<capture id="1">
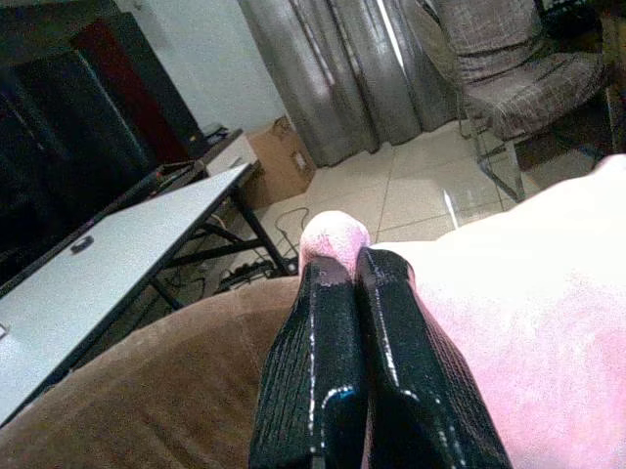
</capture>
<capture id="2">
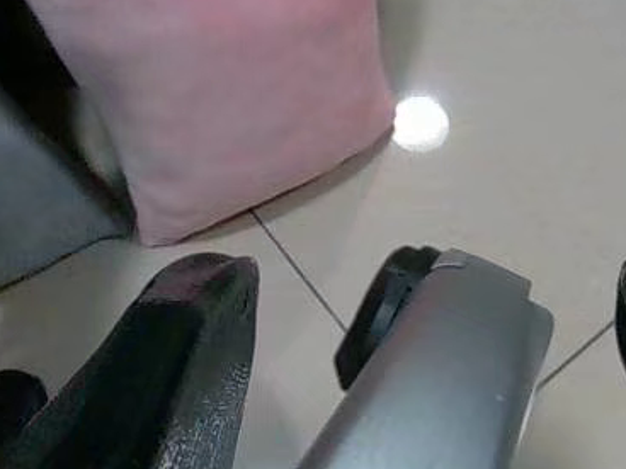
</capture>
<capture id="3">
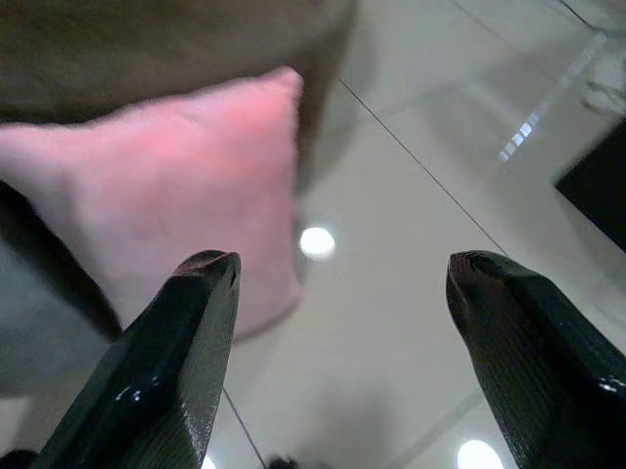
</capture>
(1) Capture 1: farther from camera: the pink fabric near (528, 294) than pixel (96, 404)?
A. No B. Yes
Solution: A.
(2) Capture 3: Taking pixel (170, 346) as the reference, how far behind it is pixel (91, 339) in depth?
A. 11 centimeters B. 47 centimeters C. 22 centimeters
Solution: B.
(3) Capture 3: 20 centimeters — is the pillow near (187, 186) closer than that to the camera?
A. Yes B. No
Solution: B.
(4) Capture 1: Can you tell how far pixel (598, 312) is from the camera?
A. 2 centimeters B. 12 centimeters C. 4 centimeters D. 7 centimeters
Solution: B.
